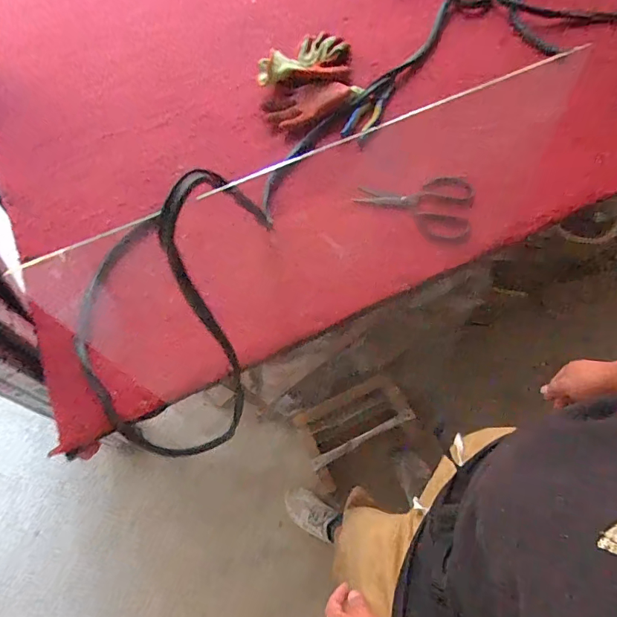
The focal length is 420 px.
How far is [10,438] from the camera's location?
1.519 meters

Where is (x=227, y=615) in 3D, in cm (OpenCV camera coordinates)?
(-24.0, 91.1, 123.4)

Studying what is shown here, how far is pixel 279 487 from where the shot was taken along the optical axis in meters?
1.320

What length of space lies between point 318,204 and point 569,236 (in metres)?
1.055

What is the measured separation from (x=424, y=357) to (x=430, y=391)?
0.123 metres

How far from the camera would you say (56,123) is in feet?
3.090

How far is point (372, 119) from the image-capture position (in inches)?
35.38

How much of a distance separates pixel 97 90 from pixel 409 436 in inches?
49.93

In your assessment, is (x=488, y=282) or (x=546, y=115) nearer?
(x=546, y=115)

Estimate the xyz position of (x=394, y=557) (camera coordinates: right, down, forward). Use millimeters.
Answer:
(122, 352, 588)

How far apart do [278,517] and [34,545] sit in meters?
0.807

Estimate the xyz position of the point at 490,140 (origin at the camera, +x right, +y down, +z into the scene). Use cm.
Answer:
(36.1, -33.5, 82.6)

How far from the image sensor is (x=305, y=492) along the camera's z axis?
131.4cm

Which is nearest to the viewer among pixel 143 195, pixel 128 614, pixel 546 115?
pixel 546 115

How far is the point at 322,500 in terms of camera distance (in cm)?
130.7

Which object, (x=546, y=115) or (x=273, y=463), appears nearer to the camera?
(x=546, y=115)

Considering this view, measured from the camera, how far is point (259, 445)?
1.332m

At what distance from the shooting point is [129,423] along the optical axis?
2.243ft

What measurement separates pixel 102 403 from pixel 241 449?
73.0 centimetres

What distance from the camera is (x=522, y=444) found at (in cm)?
37.1

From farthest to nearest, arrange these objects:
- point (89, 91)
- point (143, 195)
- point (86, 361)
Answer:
point (89, 91) > point (143, 195) > point (86, 361)

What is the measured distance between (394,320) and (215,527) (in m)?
0.855

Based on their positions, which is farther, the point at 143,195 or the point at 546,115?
the point at 143,195
